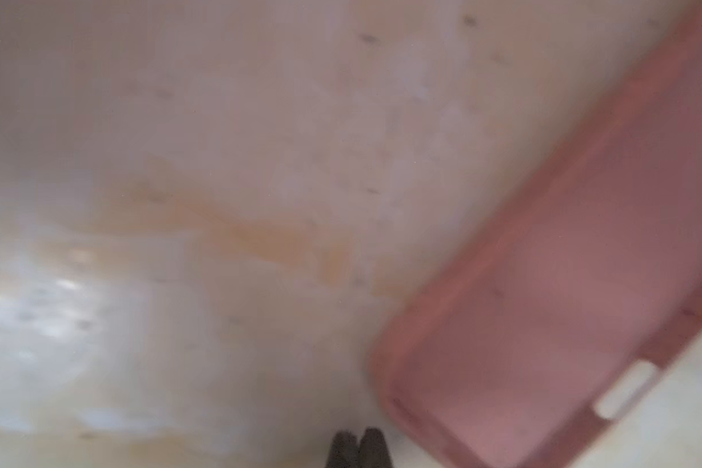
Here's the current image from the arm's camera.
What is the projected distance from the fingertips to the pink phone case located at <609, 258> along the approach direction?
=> approximately 3.3 cm
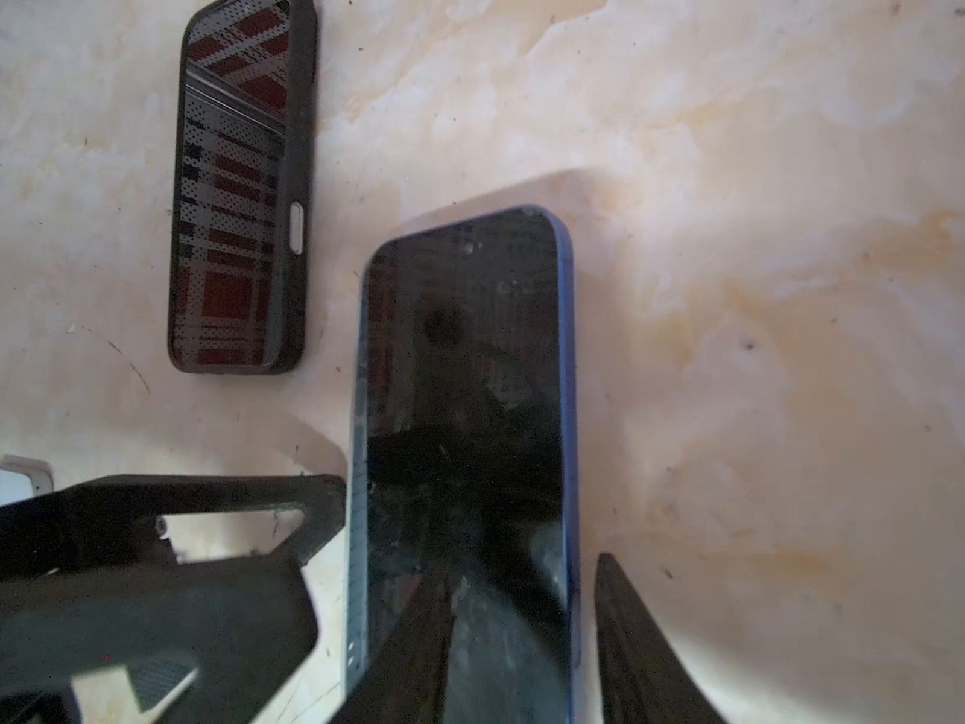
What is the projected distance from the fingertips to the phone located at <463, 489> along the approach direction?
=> approximately 1.6 cm
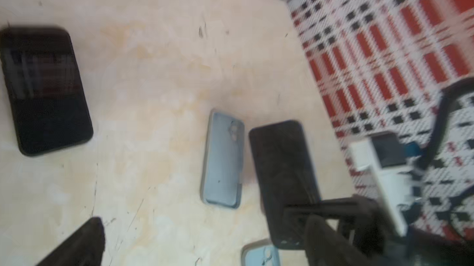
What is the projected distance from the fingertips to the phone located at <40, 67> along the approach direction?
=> approximately 20.2 cm
